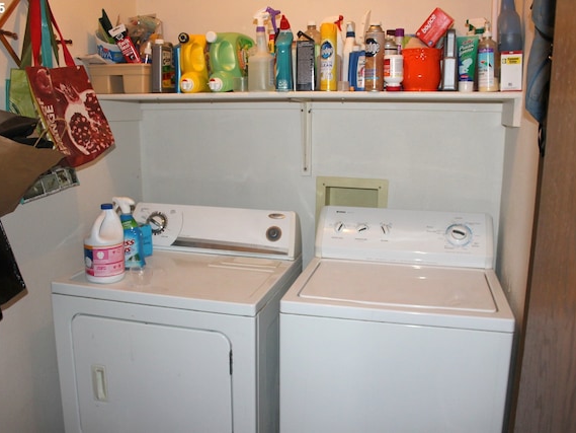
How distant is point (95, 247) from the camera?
1786 millimetres

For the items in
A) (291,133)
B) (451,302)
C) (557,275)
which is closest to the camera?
(557,275)

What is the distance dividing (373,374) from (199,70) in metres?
1.30

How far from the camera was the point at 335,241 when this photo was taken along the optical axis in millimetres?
2049

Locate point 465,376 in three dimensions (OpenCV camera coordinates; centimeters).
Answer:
(51, 46, 152)

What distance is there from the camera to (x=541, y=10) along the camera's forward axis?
1132 mm

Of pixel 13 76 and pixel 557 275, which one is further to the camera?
pixel 13 76

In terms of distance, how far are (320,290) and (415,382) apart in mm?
397

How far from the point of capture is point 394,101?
219 centimetres

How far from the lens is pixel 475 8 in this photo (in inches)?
80.7

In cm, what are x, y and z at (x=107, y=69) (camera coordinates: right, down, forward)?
(-72, -59, 210)

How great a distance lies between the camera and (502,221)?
6.93 feet

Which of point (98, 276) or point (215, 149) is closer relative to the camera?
point (98, 276)

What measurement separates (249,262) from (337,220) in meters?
0.39

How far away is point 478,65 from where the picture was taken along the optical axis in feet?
5.96

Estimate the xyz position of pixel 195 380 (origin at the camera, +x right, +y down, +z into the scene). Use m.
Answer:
(-0.30, 0.54, 1.73)

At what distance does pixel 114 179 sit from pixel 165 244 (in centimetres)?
41

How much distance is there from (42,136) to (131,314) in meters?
0.65

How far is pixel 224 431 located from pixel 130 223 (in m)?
0.82

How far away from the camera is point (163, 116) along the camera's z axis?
2.48 metres

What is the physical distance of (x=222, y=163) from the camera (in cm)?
246

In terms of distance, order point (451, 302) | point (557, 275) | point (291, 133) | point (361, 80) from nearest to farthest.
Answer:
point (557, 275) < point (451, 302) < point (361, 80) < point (291, 133)
